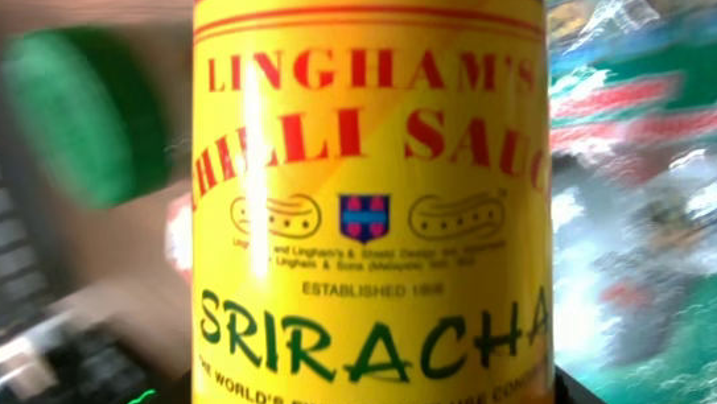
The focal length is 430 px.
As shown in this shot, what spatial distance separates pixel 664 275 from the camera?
0.117 metres

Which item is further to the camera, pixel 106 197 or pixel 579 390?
pixel 106 197

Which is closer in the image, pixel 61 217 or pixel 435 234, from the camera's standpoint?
pixel 435 234

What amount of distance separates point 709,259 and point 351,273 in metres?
0.112

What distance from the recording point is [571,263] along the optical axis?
0.133m

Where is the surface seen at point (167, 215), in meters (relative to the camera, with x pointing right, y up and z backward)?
(-0.142, -0.010, -0.326)

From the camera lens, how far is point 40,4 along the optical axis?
0.320 m

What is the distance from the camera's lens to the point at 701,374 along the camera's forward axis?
0.120m

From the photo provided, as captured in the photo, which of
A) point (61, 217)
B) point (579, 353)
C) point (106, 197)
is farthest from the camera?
point (61, 217)

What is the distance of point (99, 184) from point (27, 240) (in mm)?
401

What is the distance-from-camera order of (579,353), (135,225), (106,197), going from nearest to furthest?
(579,353) < (106,197) < (135,225)

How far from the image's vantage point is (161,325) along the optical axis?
1.391 feet

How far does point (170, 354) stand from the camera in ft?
1.447

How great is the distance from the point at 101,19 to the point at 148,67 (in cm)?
16.9

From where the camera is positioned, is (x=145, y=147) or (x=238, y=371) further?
(x=145, y=147)

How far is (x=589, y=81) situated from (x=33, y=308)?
1.974ft

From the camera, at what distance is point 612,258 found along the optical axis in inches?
4.91

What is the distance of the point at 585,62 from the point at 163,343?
458 mm

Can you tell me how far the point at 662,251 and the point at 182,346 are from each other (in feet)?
1.345

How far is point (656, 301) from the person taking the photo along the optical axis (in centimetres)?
12.1

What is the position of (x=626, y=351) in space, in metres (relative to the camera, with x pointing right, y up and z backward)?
(0.086, -0.048, -0.132)

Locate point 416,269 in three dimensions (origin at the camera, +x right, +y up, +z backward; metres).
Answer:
(0.007, -0.008, -0.052)

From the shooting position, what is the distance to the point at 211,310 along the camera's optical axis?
0.061 meters
